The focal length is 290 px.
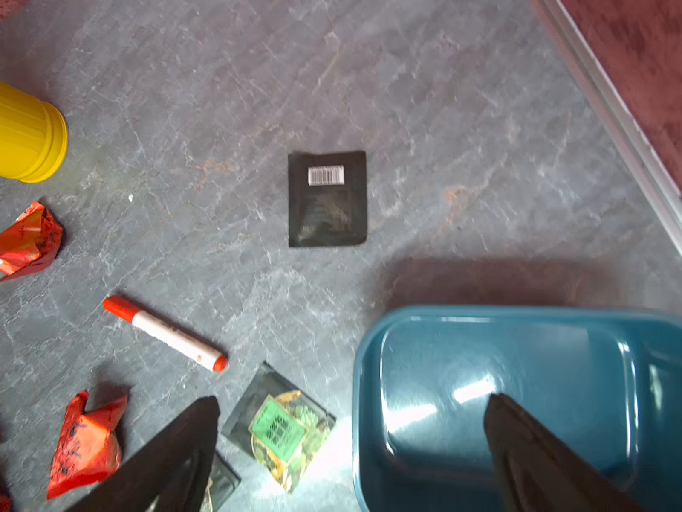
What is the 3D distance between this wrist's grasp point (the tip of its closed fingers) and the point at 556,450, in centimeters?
5.7

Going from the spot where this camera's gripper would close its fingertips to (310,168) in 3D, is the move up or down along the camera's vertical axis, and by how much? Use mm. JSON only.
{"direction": "up", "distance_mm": 132}

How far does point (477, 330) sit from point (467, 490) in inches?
5.14

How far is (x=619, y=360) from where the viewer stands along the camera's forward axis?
24.4cm

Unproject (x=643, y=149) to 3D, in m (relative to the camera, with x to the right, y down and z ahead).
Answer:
(0.272, -0.089, 0.249)

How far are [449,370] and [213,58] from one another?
389 millimetres

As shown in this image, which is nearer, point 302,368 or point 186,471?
point 186,471

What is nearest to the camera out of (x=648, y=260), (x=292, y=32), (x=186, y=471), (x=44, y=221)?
(x=186, y=471)

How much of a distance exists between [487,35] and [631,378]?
1.039 feet

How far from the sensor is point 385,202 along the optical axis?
11.08 inches

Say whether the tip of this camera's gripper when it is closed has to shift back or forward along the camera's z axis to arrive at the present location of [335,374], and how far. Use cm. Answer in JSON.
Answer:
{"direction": "forward", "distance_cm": 18.8}

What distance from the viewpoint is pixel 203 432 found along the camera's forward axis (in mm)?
89

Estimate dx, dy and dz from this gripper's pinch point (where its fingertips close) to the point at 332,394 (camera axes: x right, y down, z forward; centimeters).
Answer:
(-1.1, 7.7, 18.7)

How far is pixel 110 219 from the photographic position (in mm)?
329

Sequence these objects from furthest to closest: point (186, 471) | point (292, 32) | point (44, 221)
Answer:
1. point (44, 221)
2. point (292, 32)
3. point (186, 471)

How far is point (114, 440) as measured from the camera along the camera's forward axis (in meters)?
0.296

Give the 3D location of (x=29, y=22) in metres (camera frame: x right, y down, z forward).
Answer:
(-0.383, -0.268, 0.356)

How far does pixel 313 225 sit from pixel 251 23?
0.219m

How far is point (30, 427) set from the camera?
33.4cm

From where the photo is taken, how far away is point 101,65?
33.8cm

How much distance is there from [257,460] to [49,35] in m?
0.519

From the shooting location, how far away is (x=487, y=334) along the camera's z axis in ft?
0.859

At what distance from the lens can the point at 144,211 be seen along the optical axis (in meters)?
0.323

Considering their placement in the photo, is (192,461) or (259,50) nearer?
(192,461)

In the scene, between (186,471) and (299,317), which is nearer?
(186,471)

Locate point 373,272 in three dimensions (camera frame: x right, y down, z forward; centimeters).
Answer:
(3.2, 1.5, 28.1)

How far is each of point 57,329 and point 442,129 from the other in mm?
466
